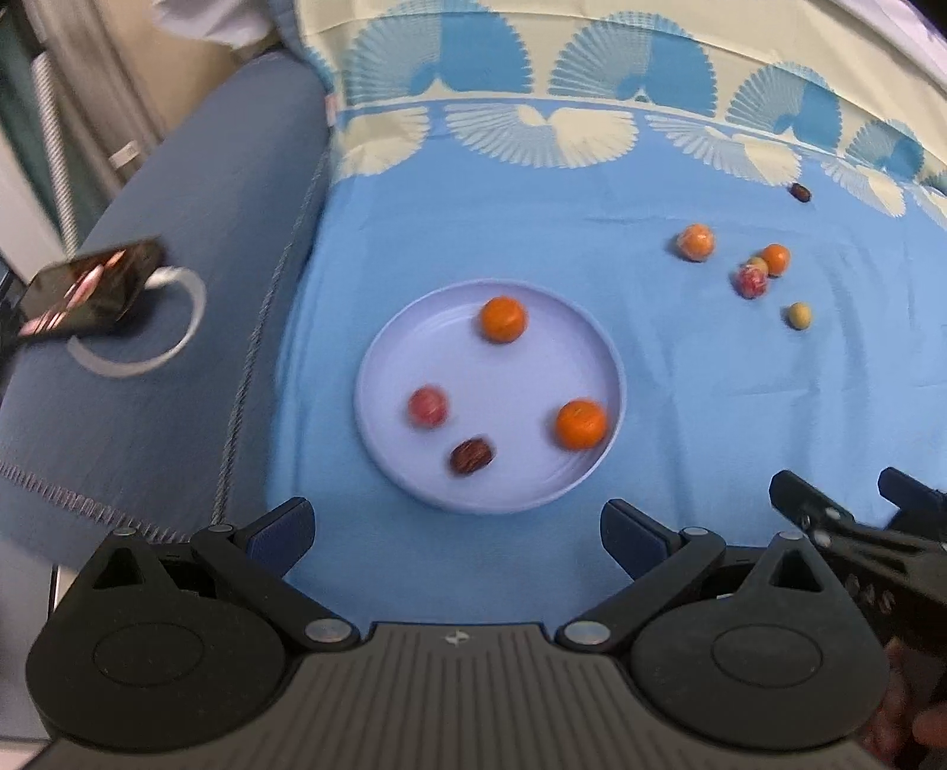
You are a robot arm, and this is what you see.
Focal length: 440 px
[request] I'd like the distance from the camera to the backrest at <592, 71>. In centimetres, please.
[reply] 49.1 centimetres
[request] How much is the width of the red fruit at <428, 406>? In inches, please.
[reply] 1.2 inches
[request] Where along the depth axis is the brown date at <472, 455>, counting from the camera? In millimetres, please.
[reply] 300 millimetres
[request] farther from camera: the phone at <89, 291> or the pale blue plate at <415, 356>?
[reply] the pale blue plate
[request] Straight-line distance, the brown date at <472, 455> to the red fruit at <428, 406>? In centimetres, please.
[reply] 4.8 centimetres
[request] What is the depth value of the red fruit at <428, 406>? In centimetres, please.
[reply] 31.6 centimetres
